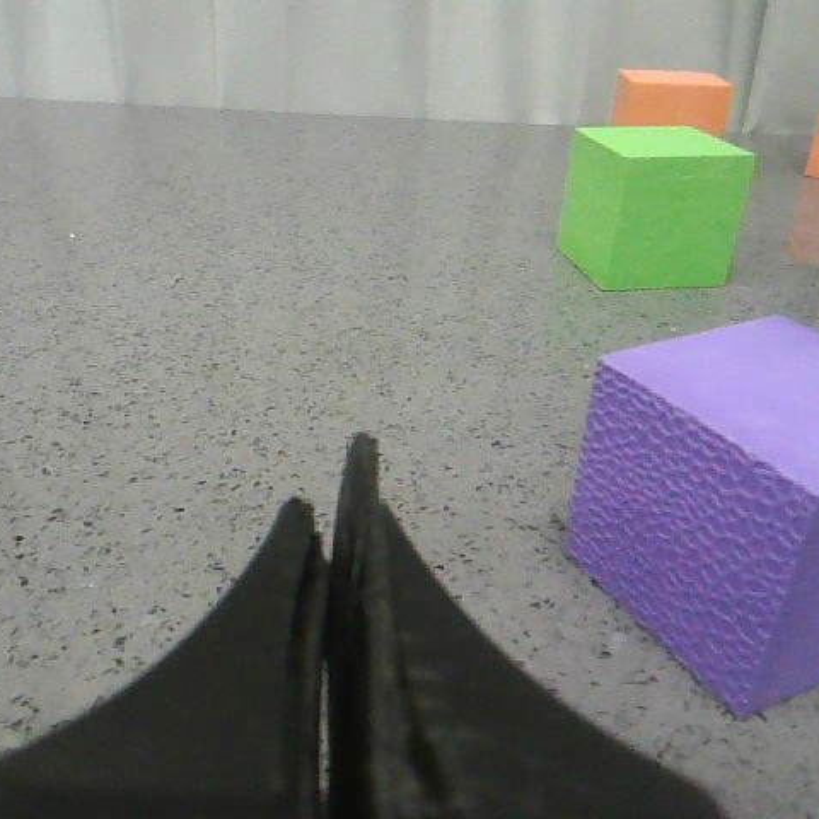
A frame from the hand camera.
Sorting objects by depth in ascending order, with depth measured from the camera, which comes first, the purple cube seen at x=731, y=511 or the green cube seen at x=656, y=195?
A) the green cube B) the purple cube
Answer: B)
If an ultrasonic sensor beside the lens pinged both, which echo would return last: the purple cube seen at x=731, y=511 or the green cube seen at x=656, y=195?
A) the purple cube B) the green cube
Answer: B)
